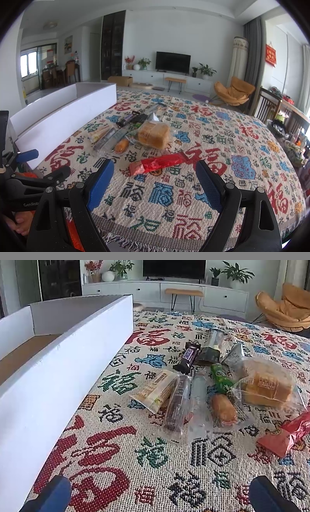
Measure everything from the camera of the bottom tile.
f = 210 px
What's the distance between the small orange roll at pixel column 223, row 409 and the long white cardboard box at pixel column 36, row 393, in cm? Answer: Just about 21.1 centimetres.
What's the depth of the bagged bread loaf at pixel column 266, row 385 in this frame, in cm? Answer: About 25.6 centimetres from the camera.
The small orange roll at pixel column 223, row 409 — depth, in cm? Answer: 24.9 centimetres or so.
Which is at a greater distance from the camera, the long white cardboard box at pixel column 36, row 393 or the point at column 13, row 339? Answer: The more distant is the point at column 13, row 339.
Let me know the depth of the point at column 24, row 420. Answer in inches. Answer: Close to 6.6 inches.
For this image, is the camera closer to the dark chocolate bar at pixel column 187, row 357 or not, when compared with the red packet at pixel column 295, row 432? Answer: no
